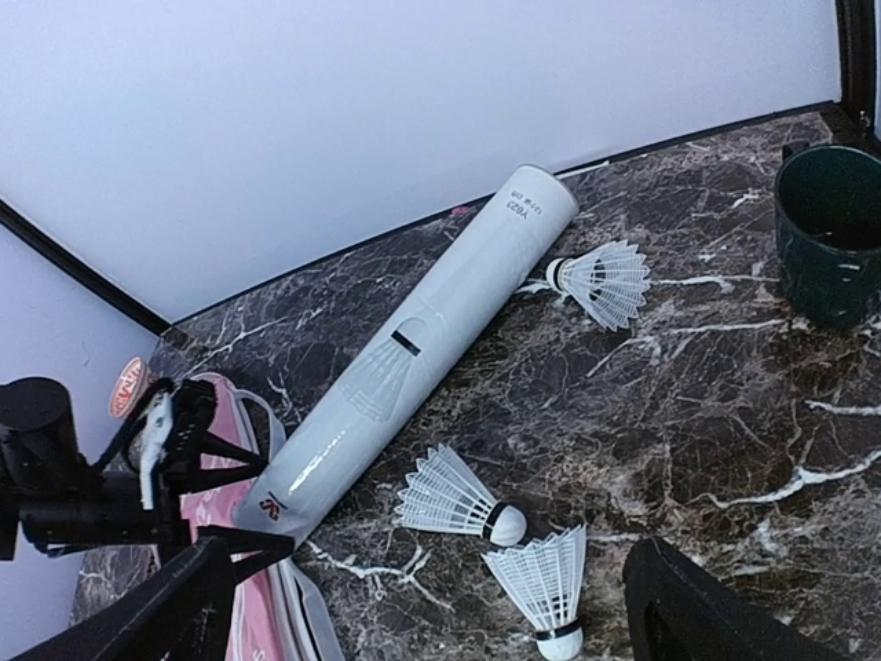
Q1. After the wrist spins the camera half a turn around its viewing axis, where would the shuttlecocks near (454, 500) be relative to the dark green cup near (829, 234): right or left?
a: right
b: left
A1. a

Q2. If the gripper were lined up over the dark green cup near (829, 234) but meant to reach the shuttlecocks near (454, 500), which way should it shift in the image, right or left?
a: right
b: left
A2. b

